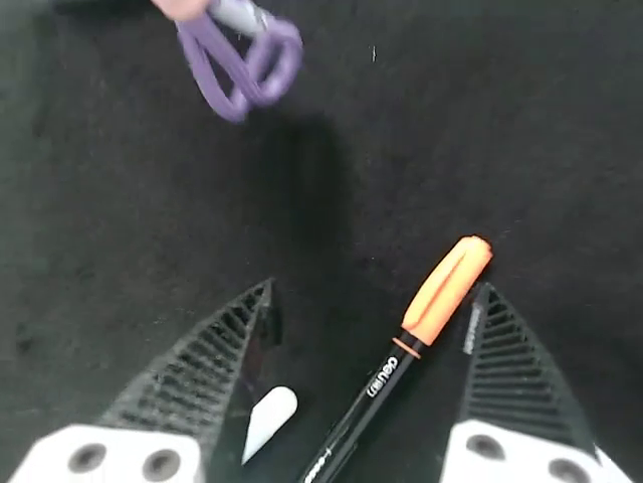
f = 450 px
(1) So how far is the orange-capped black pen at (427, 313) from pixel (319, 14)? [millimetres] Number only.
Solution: 146
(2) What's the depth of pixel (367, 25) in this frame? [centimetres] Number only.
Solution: 20.5
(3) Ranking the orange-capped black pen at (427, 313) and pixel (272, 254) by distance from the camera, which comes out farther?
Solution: pixel (272, 254)
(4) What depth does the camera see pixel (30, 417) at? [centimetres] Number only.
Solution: 18.6
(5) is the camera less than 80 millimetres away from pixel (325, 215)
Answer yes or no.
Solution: No
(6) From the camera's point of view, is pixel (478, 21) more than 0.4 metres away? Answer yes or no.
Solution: No
